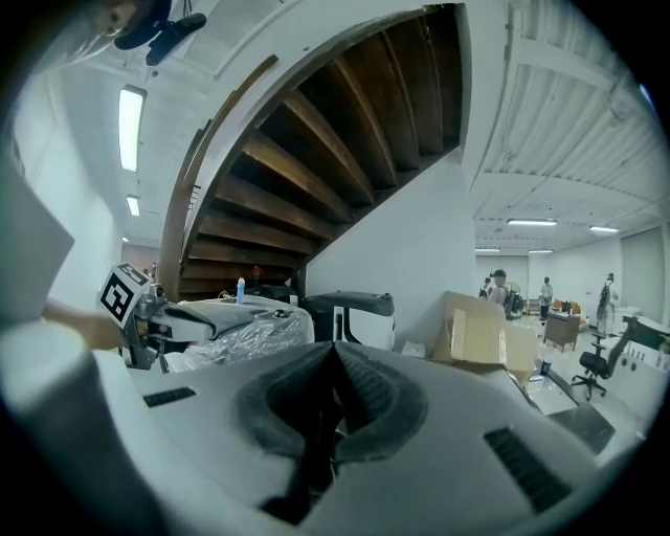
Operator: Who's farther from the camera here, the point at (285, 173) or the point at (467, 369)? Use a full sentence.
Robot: Comparing how far the point at (285, 173) and the point at (467, 369) are from the camera, the farther is the point at (285, 173).
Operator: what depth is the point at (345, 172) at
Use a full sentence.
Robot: The estimated depth of the point at (345, 172) from the camera is 94.1 cm.
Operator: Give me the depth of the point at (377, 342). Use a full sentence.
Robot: Looking through the camera, the point at (377, 342) is about 93.3 cm away.
